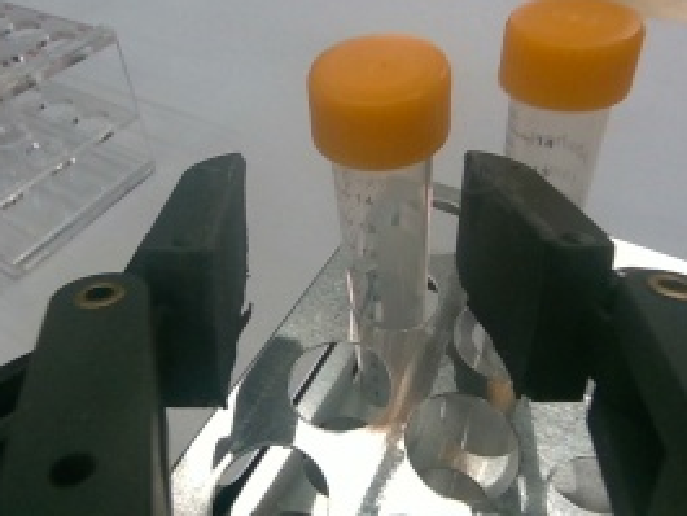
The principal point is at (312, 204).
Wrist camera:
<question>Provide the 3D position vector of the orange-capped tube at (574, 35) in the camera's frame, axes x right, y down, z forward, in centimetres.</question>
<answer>(4.0, -2.6, 8.6)</answer>
